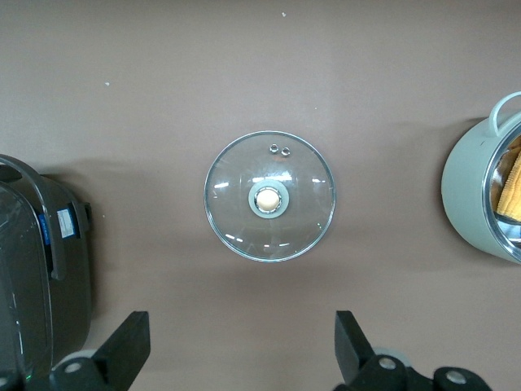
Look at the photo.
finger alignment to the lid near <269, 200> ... 0.02 m to the right, then 0.03 m up
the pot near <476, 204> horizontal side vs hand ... right
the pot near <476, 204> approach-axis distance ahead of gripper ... 0.29 m
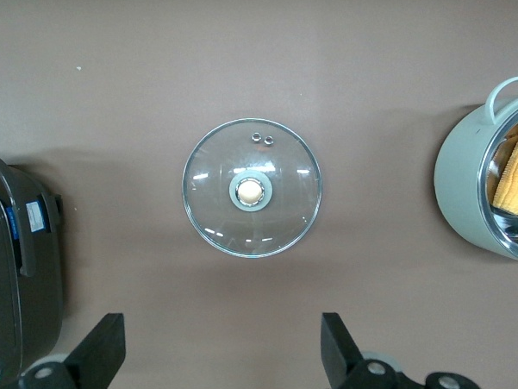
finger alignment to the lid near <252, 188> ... 0.02 m to the right, then 0.04 m up
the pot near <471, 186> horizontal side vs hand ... right
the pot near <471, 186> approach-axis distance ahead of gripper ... 0.29 m
